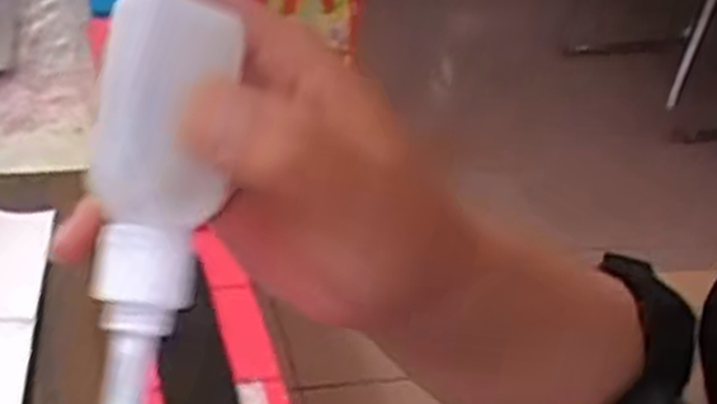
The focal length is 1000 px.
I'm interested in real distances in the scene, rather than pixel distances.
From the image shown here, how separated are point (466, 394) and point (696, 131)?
223.1cm

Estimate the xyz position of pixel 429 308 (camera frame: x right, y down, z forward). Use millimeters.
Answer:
(21, 32, 306)

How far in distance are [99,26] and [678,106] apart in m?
1.811

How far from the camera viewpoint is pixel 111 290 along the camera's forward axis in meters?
0.231

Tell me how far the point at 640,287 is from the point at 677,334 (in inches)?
0.86

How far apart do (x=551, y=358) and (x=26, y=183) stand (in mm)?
492

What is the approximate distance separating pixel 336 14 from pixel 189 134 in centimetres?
157.5

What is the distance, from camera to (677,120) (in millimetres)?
2402

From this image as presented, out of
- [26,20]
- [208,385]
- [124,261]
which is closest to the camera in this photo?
[124,261]

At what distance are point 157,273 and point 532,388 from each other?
6.88 inches

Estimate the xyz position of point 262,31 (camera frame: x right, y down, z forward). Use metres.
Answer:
(-0.026, -0.046, 0.266)

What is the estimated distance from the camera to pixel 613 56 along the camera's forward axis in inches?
102.75

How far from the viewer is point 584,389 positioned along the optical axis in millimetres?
368

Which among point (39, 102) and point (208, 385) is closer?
point (208, 385)

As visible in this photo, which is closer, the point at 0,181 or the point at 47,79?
the point at 0,181

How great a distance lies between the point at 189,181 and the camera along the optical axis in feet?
0.779

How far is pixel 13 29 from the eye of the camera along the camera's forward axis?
907mm

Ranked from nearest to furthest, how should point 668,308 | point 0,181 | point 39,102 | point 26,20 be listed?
point 668,308, point 0,181, point 39,102, point 26,20

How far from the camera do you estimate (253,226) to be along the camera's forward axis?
0.875 ft

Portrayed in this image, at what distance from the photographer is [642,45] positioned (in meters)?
2.653

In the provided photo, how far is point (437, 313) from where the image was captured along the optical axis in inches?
12.22

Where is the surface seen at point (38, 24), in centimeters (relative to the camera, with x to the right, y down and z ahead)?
(-31.7, -17.6, 96.3)
